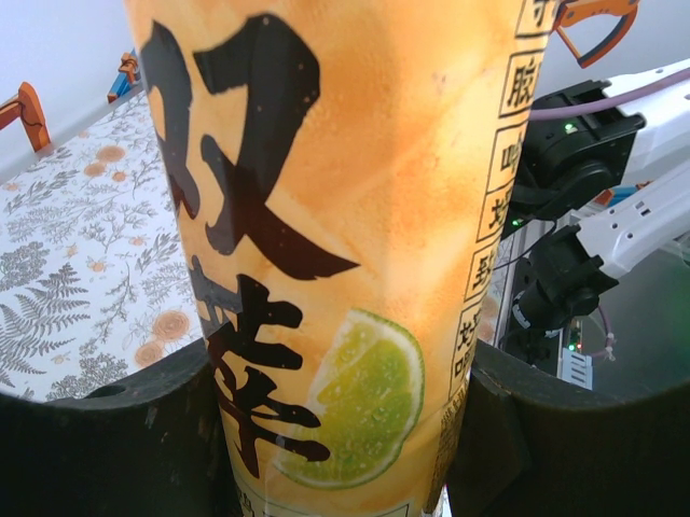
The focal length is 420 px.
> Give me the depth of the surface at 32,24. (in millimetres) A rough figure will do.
583
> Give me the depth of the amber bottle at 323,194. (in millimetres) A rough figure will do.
48
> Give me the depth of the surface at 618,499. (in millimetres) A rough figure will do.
47
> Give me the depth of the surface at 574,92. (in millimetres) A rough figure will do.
322
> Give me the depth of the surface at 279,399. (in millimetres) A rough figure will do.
66
